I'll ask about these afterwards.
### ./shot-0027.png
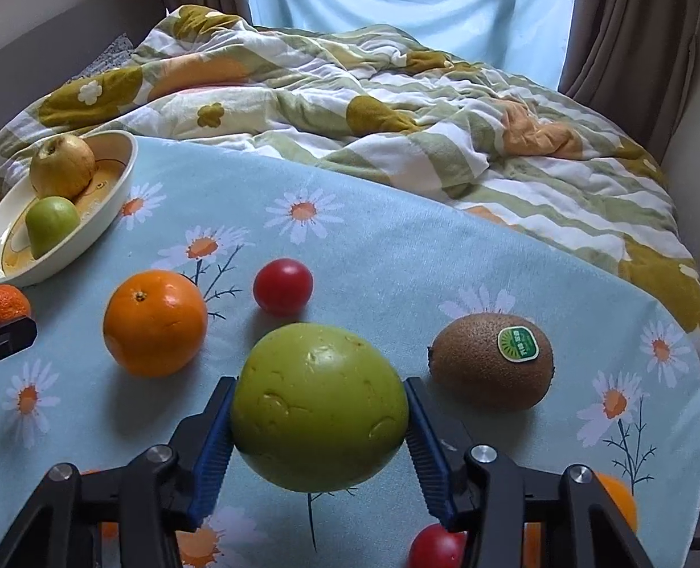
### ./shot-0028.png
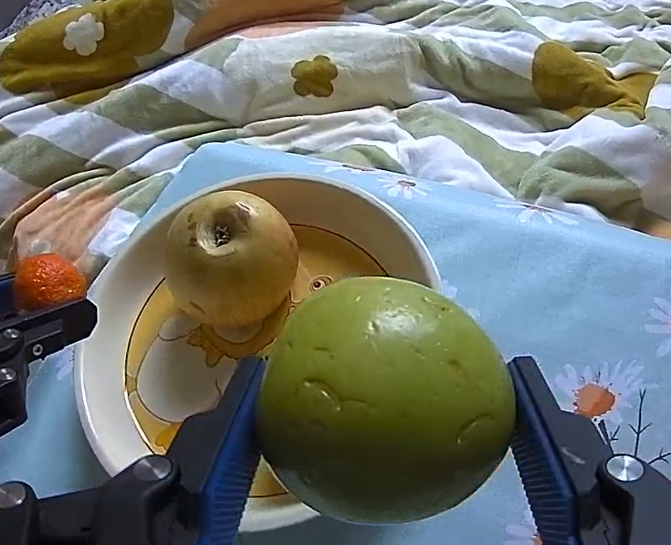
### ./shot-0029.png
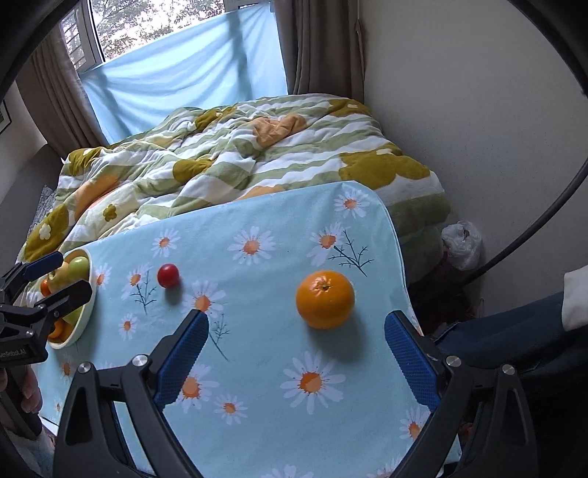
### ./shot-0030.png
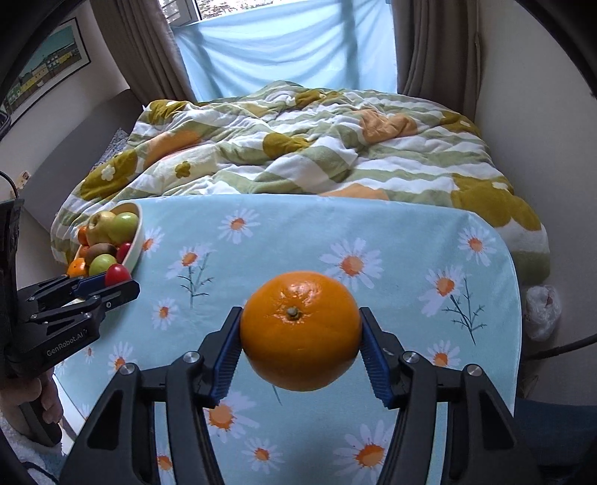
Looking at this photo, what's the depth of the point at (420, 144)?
Approx. 59.7 cm.
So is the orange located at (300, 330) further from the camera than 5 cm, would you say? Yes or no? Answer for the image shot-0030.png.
Yes.
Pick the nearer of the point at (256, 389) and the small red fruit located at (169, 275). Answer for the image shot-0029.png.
The point at (256, 389).
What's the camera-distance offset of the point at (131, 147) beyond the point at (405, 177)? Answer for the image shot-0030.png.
Approx. 30.1 cm.
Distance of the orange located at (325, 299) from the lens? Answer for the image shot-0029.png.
Approx. 19.9 cm.
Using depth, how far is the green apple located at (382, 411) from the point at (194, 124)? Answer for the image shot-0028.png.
Approx. 69.8 cm.
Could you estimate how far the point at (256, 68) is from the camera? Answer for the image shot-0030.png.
Approx. 105.9 cm.
